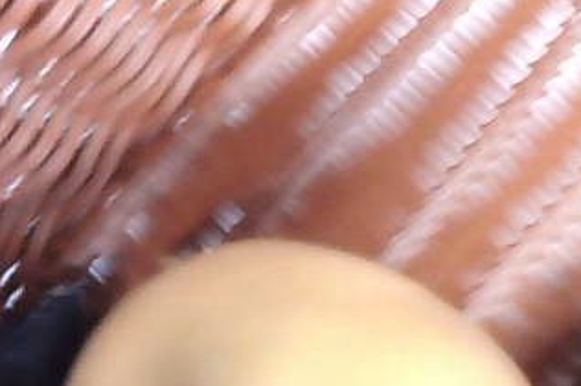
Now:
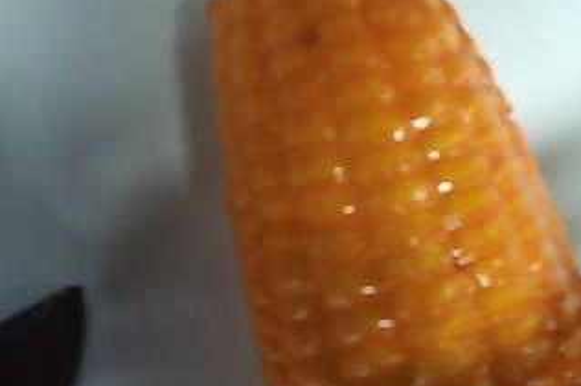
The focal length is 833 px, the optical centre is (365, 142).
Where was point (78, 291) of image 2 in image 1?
on the gripper
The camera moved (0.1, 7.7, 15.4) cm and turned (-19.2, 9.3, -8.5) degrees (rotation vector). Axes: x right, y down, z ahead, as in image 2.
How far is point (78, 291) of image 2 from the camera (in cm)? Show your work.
Same point in image 1: it moves with the camera, so can't triangulate
Depth: about 12.8 cm
